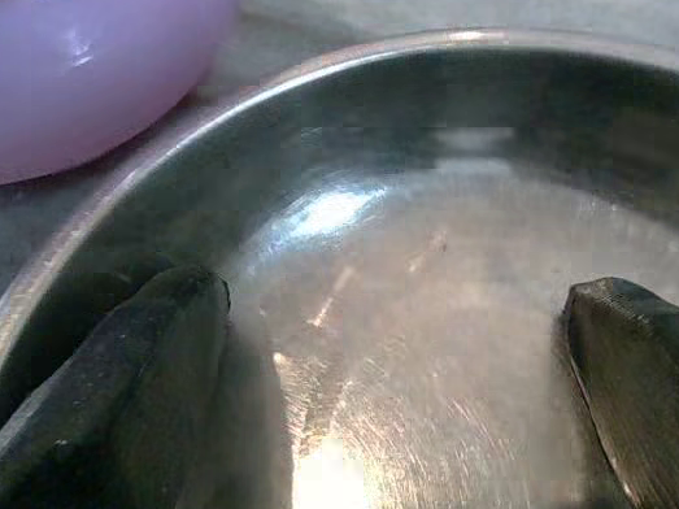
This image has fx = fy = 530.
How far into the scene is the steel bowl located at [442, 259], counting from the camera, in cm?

It's roughly 11.2 centimeters from the lens.

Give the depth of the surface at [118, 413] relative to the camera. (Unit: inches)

2.3 inches or so.

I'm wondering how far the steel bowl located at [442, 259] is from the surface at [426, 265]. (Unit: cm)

Looks like 0.4 centimeters.

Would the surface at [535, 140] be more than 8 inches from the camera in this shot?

no

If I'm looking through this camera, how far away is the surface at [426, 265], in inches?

Close to 4.4 inches.

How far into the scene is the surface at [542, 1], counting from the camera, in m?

Somewhere near 0.173 meters.

